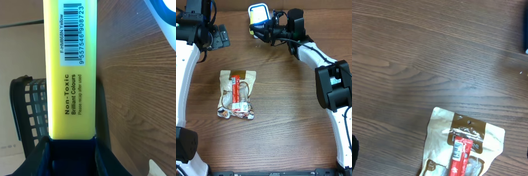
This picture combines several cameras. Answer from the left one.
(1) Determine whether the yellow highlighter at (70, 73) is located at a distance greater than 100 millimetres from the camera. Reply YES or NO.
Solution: NO
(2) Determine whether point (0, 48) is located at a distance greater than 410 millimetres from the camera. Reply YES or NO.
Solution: YES
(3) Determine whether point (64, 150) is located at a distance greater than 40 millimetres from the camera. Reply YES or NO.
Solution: YES
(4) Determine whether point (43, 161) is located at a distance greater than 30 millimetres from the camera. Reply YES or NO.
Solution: YES
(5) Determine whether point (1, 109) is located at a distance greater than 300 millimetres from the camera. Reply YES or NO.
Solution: YES
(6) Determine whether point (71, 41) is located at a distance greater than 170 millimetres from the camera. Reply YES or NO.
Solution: NO
